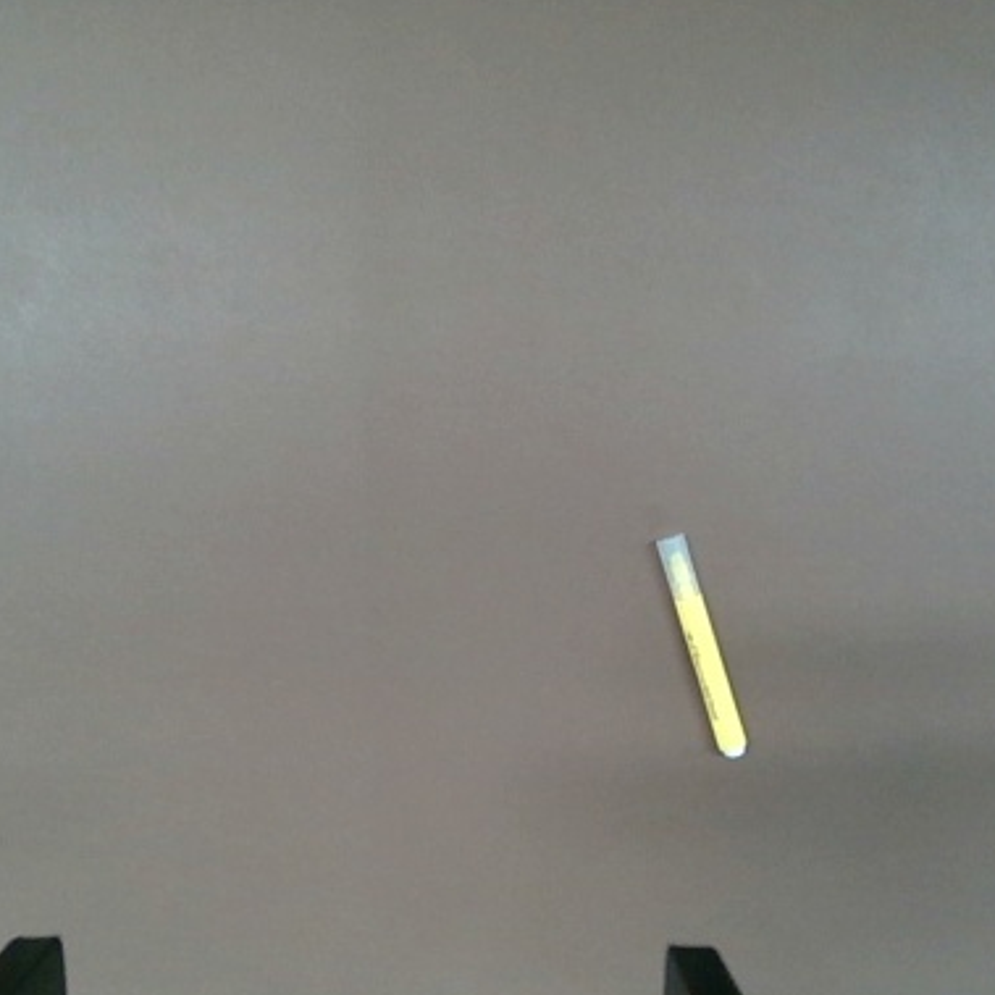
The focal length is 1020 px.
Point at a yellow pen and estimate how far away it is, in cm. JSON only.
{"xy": [699, 647], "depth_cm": 57.5}
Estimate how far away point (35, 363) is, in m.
0.551
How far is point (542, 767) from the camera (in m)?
0.589
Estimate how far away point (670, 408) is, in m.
0.553
